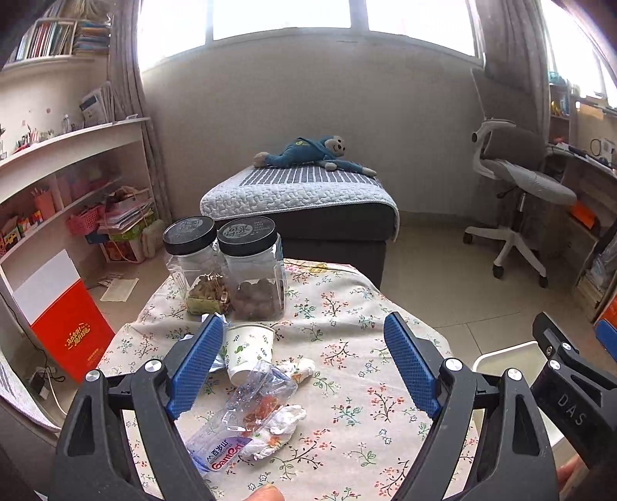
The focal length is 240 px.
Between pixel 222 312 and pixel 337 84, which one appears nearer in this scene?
pixel 222 312

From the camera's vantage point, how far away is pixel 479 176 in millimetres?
1082

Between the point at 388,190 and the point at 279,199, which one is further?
the point at 388,190

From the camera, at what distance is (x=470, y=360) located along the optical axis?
53.6 centimetres

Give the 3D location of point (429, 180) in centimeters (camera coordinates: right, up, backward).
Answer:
(69.4, 41.7, -114.6)

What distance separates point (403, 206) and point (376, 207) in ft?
2.53

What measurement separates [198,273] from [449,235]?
1297 mm

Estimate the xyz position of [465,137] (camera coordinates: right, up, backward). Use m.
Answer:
(0.901, 0.659, -0.983)

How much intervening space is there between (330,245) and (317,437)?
511 millimetres

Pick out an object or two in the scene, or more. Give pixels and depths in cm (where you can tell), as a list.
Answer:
- toy monkey [309,152]: 84.9 cm
- bed [301,200]: 60.8 cm
- tabletop [347,308]: 41.2 cm
- paper cup [249,353]: 28.7 cm
- crushed clear plastic bottle [239,420]

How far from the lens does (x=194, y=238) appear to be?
32.4 centimetres

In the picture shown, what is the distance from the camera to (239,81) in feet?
3.02

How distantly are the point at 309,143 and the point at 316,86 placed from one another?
393 millimetres

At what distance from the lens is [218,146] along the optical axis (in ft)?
3.62

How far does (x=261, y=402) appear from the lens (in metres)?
0.24

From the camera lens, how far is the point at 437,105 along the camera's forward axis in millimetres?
919

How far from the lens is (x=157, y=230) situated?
3.661 ft

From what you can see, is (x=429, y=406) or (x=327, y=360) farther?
(x=327, y=360)
